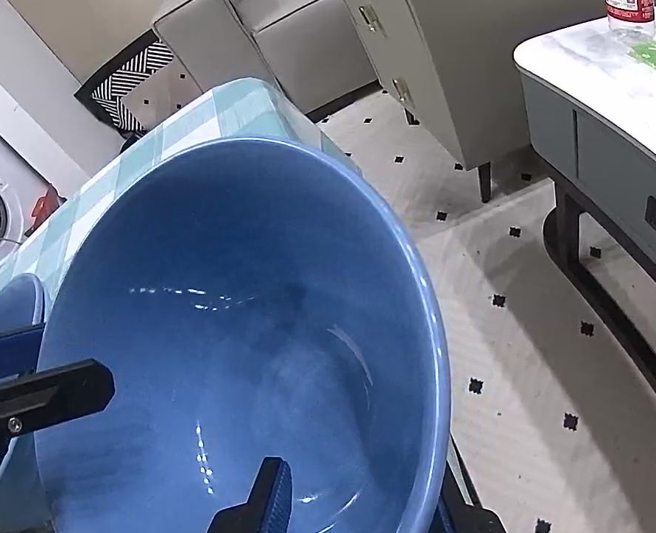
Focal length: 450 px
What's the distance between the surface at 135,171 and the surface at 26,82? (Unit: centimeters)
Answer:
122.2 cm
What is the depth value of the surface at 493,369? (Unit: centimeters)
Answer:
61.6 cm
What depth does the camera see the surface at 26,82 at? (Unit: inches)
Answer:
47.8 in
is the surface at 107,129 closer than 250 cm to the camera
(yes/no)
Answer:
yes
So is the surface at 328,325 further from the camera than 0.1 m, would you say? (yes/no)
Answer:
yes
